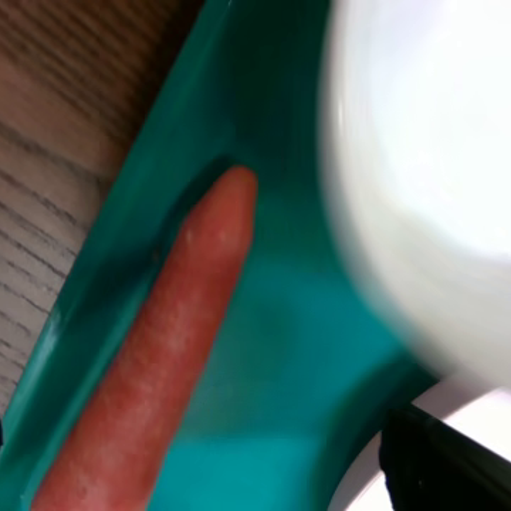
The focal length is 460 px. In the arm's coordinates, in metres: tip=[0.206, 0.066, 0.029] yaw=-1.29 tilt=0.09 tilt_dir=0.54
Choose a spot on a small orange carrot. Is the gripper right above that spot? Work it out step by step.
Small orange carrot: at (161, 354)
Going straight down, the gripper lands at: (189, 366)
Error right in the picture ~ -0.007 m
Error up in the picture ~ 0.003 m
Picture right, in the arm's axes = (cos(yaw), sin(yaw)) = (cos(-1.29), sin(-1.29)) = (0.277, -0.961)
Picture up, in the arm's axes = (-sin(yaw), cos(yaw)) = (0.961, 0.277)
Move = error right * picture right + error up * picture up = -0.007 * (0.277, -0.961) + 0.003 * (0.961, 0.277) = (0.001, 0.008) m
New position = tip + move = (0.206, 0.066) + (0.001, 0.008) = (0.207, 0.074) m
Distance to move = sqrt(0.001**2 + 0.008**2) = 0.008 m
Lined up (within 0.02 m)? 0.008 < 0.02, so yes
